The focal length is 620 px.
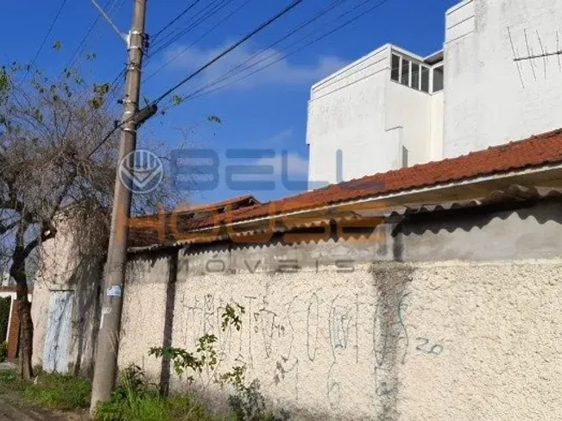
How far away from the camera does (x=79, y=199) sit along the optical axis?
11.4 meters

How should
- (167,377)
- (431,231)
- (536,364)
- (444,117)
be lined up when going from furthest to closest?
(444,117), (167,377), (431,231), (536,364)

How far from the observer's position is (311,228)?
677 cm

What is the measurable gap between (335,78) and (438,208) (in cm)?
1668

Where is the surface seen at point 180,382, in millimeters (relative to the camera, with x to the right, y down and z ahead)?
(-1386, 2383, 8474)

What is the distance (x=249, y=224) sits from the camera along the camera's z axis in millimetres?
8216

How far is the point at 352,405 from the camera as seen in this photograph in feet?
19.1

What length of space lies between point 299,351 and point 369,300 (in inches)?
44.9

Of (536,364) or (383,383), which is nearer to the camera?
(536,364)

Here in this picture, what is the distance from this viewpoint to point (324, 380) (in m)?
6.17

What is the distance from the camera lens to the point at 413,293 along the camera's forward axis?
543 centimetres

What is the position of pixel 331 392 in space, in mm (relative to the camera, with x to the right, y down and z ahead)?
(488, 1786, 6062)

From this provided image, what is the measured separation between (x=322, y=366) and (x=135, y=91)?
16.4 feet

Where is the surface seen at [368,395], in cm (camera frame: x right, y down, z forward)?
(79, 169, 566)

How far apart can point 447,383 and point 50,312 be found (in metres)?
12.0

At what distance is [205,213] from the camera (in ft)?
41.0

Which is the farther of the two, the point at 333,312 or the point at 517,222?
the point at 333,312

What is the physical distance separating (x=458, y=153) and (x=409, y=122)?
3.13m

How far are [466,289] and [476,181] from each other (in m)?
1.12

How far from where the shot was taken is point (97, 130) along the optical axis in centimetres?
1167

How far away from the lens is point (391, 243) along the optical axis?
5807mm

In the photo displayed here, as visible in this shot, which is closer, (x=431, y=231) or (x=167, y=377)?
(x=431, y=231)

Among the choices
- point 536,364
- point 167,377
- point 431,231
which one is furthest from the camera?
point 167,377
